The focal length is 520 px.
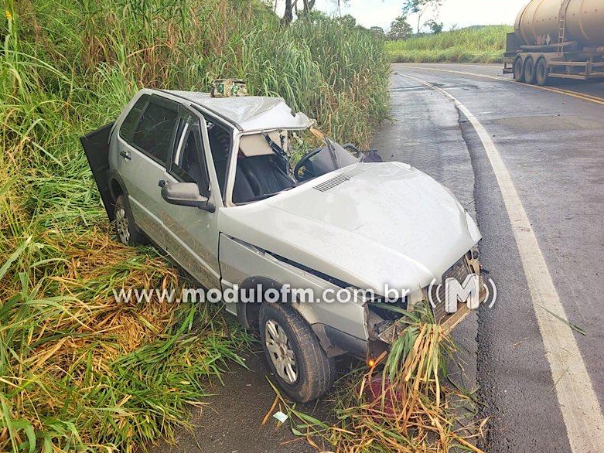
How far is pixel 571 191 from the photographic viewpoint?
6477 mm

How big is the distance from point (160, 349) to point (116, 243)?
1.68 metres

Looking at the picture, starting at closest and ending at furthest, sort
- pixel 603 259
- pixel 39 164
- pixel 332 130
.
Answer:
pixel 603 259
pixel 39 164
pixel 332 130

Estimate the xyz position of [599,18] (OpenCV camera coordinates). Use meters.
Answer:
(8.25, -5.77, 14.52)

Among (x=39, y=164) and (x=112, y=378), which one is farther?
(x=39, y=164)

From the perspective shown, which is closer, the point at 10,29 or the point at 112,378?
the point at 112,378

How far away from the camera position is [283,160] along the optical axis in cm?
446

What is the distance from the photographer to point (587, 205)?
5.95 metres

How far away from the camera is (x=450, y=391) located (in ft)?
10.6

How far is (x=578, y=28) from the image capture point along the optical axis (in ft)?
50.9

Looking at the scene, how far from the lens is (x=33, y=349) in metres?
3.42

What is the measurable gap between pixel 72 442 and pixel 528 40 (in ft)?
67.1

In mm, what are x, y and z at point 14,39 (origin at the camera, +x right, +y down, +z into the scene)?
(-3182, -2074, 5830)

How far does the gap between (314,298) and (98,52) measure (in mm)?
5753

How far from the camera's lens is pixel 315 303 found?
9.76 feet

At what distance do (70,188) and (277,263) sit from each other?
341cm

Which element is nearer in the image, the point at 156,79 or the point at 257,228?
the point at 257,228

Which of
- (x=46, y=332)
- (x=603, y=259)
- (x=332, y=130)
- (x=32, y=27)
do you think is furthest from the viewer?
(x=332, y=130)

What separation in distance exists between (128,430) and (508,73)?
2191cm

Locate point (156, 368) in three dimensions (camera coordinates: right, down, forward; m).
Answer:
(-0.98, 0.95, 3.53)

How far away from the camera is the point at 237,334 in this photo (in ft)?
13.0

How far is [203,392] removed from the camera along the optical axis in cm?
340

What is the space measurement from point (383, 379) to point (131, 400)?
1541 mm
